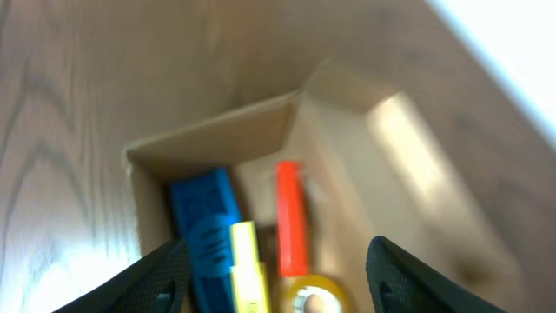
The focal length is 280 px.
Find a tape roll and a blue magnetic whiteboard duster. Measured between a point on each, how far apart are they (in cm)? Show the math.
Tape roll: at (311, 285), depth ≈ 24.9 cm
Blue magnetic whiteboard duster: at (205, 209), depth ≈ 26.3 cm
Offset in the image plane ≈ 11.7 cm
Depth offset = 26.3 - 24.9 = 1.4 cm
Total distance = √(offset in the image plane² + depth offset²) = √(11.7² + 1.4²) = 11.8 cm
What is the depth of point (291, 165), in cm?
26.7
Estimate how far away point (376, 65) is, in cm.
37.5
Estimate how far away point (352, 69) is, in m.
0.368
